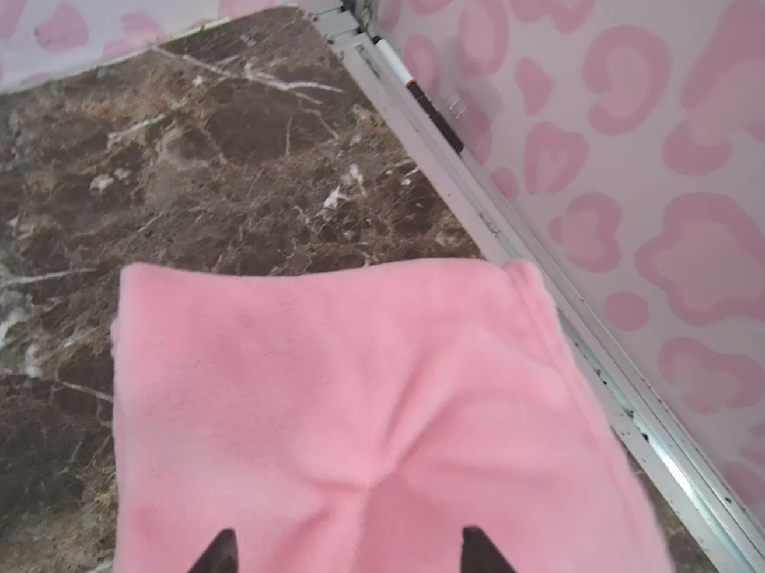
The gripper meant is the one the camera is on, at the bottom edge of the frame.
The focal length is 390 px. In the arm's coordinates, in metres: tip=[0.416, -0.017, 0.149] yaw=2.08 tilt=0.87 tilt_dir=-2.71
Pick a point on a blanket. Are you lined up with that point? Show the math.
Blanket: pixel (338, 371)
Where the gripper would land, going straight down: (329, 530)
Offset right in the image ≈ 0.003 m
Offset up in the image ≈ 0.074 m
Image right, in the arm's axes = (cos(yaw), sin(yaw)) = (cos(2.08), sin(2.08)) = (-0.487, 0.873)
Image up, in the arm's axes = (-sin(yaw), cos(yaw)) = (-0.873, -0.487)
Move = offset right · image right + offset up · image up = 0.003 · (-0.487, 0.873) + 0.074 · (-0.873, -0.487) = (-0.066, -0.033) m
Goal = tip + move = (0.416, -0.017) + (-0.066, -0.033) = (0.350, -0.050) m
Distance to move = √((-0.066)² + (-0.033)²) = 0.074 m
Lined up (within 0.02 m)? 0.074 ≥ 0.02, so no
